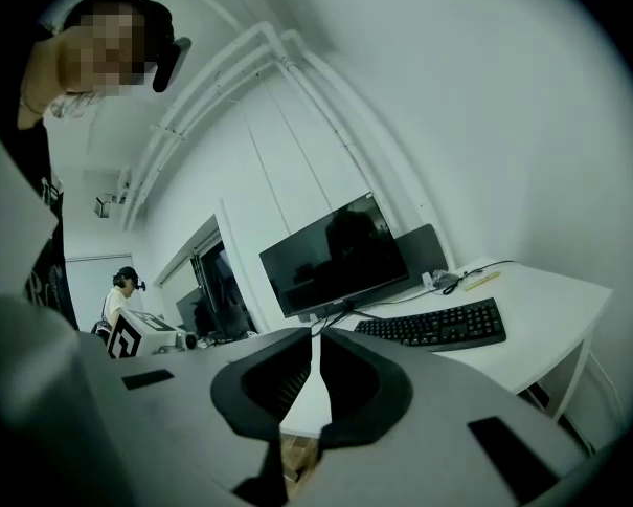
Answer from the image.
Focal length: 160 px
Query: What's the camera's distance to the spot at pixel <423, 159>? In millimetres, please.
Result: 668 millimetres
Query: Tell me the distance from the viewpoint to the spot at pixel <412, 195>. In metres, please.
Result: 0.664 metres
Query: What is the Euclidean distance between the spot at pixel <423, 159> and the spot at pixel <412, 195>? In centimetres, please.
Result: 23.8 centimetres
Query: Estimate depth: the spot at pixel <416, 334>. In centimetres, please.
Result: 34.5 centimetres
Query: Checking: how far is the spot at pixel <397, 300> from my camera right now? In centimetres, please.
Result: 65.7 centimetres
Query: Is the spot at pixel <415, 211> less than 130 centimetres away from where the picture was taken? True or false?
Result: True
